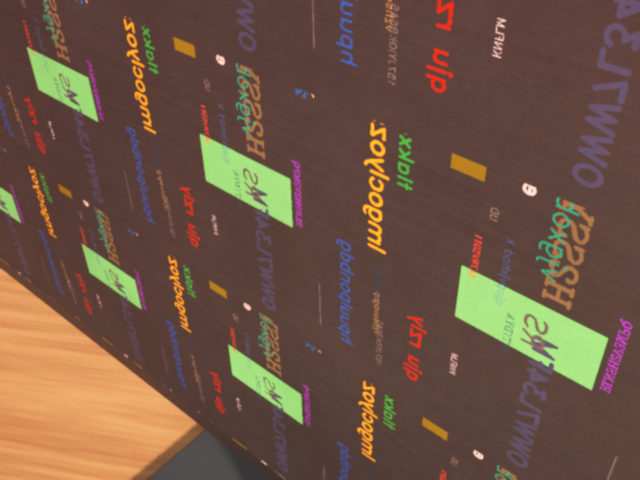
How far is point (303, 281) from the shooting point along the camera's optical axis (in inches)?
9.14

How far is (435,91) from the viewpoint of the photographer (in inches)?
6.36

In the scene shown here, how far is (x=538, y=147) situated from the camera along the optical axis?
0.151 metres

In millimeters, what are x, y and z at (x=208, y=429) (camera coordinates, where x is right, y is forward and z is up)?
(-50, 347, -85)

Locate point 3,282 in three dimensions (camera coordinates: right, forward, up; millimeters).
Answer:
(-229, 560, -31)

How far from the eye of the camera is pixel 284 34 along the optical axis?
184 mm

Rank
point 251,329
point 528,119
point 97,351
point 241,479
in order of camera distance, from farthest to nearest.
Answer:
point 97,351 → point 241,479 → point 251,329 → point 528,119

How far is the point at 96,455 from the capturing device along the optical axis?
1.459 feet

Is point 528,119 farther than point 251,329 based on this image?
No

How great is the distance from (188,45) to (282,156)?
4.0cm

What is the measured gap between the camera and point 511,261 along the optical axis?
171mm

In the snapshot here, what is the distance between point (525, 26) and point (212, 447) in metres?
0.348

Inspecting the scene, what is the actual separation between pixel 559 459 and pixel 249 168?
4.48 inches

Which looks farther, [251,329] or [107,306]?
[107,306]

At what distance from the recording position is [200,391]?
0.329 metres

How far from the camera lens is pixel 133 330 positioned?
0.346m

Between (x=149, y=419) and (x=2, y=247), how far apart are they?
0.439ft

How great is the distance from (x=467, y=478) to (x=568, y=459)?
42 mm

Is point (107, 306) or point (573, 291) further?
point (107, 306)

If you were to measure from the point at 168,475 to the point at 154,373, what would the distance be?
3.75 inches

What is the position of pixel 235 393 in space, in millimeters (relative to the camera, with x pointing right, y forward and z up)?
(-33, 306, -61)

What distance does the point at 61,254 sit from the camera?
0.359 meters

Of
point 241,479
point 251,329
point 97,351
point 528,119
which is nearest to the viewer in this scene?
point 528,119
